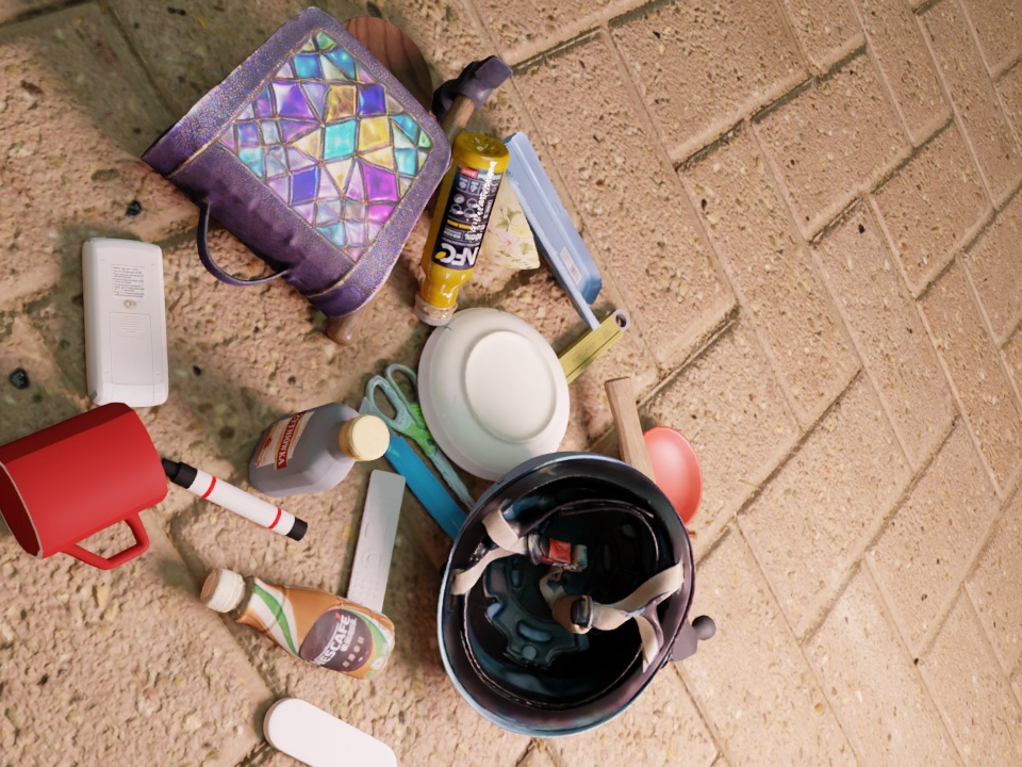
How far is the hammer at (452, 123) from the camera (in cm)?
94.2
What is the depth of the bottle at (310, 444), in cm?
79.8
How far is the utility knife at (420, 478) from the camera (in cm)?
94.0
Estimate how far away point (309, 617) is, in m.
0.788
